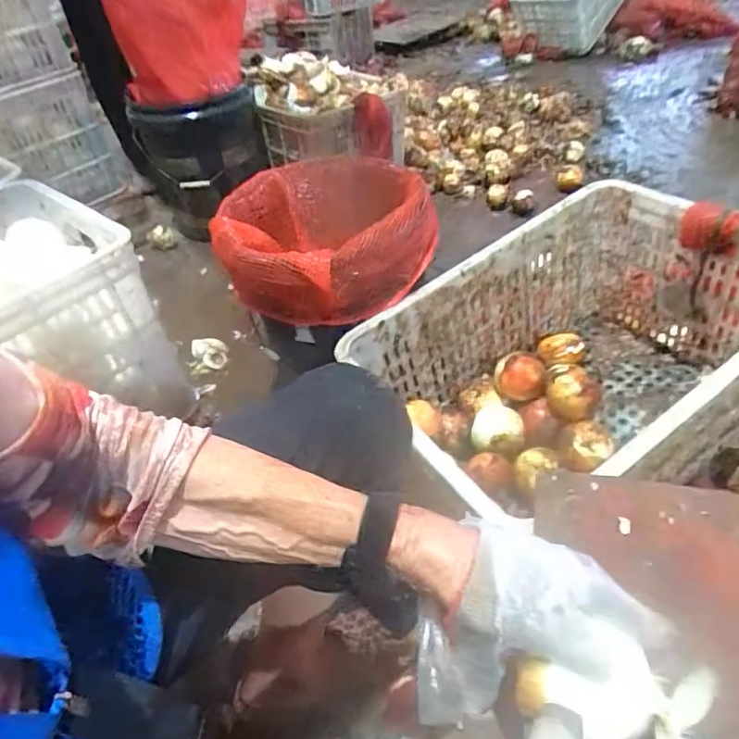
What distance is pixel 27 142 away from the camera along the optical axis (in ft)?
4.05

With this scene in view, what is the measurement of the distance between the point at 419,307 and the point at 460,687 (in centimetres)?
49.4

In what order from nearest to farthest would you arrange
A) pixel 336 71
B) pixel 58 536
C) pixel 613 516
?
pixel 58 536 < pixel 613 516 < pixel 336 71

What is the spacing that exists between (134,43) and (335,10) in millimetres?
1282

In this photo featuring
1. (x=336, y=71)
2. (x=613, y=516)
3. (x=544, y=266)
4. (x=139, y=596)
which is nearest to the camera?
(x=139, y=596)

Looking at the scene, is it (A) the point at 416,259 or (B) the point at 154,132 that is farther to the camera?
(B) the point at 154,132

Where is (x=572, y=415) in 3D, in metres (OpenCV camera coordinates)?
(0.293, 0.066, 0.754)

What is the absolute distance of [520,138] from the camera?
66.49 inches

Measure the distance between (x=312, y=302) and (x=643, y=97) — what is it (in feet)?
6.33

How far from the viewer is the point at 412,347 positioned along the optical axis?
757 mm

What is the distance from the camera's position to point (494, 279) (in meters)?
0.78

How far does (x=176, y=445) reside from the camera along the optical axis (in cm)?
30.7

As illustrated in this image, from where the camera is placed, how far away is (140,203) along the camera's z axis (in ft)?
4.77

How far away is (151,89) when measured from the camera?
4.175 feet

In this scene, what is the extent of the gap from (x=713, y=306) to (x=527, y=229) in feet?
0.96

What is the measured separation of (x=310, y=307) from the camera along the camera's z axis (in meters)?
0.71

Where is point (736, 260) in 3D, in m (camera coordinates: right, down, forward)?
(0.491, -0.145, 0.699)

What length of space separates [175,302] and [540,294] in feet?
3.15

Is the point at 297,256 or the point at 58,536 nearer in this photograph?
the point at 58,536

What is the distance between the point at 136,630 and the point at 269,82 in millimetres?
1433

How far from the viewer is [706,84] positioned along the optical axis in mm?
1840

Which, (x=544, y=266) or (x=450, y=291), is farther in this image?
(x=544, y=266)

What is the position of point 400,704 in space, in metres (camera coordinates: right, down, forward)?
(0.034, 0.371, 0.579)
